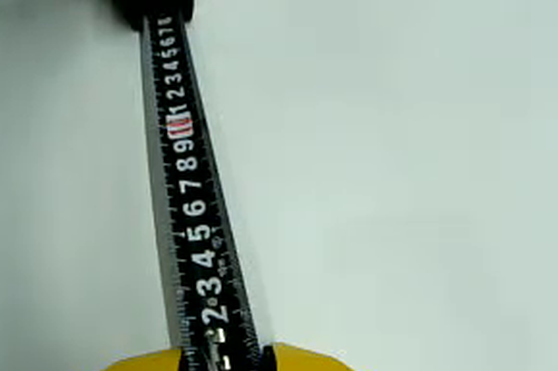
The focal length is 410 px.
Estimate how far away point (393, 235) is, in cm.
14.6
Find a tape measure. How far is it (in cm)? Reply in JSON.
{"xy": [199, 258], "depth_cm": 13.5}
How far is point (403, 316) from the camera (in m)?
0.13
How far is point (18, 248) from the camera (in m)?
0.15
